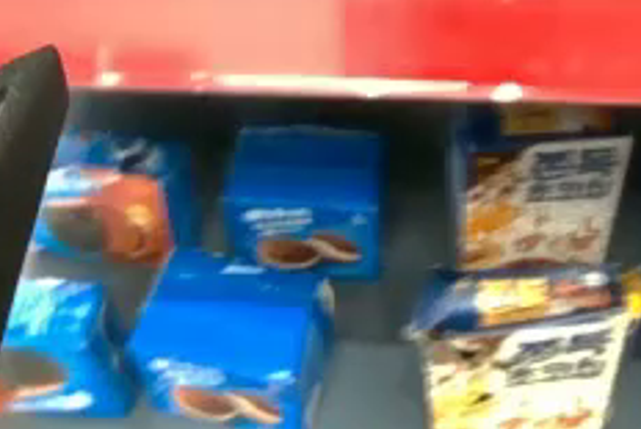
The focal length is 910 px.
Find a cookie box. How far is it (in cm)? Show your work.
Location: (305, 170)
Edges: (222, 200), (379, 204)
Span in the image = √((379 − 222)² + (204 − 200)²) = 157 px
Physical span ≈ 10.5 cm
Distance from the camera = focal length × physical span ÷ span in the image = 910 × 10.5 ÷ 157 = 60.9 cm
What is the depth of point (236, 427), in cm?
58.1
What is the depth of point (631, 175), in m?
0.703
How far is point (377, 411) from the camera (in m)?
0.591
